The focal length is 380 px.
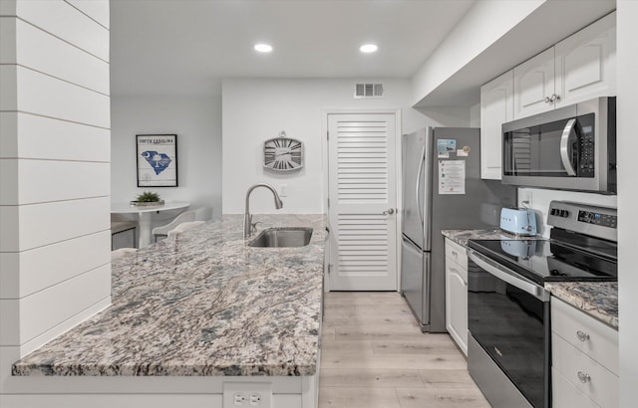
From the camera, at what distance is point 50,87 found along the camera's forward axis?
0.84 m

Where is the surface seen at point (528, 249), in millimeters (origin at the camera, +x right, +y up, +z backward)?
(1158, -250, -2086)

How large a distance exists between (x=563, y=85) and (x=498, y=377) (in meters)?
1.53

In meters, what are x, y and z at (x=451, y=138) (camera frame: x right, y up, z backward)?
(1.05, 0.52, -3.02)

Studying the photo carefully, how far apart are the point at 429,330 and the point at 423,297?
269mm

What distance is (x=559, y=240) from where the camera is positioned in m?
2.24

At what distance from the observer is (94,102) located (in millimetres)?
985

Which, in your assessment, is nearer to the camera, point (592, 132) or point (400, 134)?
point (592, 132)

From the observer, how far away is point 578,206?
6.86 ft

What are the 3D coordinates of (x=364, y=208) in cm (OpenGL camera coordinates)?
(49, -5, -407)

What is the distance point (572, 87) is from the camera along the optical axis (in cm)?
186

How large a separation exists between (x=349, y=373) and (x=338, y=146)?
235cm

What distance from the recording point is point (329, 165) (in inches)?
159

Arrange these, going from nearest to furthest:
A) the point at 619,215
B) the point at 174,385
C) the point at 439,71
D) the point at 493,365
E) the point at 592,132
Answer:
the point at 174,385
the point at 619,215
the point at 592,132
the point at 493,365
the point at 439,71

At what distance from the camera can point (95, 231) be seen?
1.00m

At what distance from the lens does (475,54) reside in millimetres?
2273

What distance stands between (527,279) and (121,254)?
7.30 feet

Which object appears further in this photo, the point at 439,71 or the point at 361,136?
the point at 361,136

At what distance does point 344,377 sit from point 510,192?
1.88m

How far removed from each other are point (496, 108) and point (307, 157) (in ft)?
6.35

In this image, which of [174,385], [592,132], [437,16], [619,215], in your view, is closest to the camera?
[174,385]

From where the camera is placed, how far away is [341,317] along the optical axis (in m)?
3.38

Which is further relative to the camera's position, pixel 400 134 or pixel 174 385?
pixel 400 134
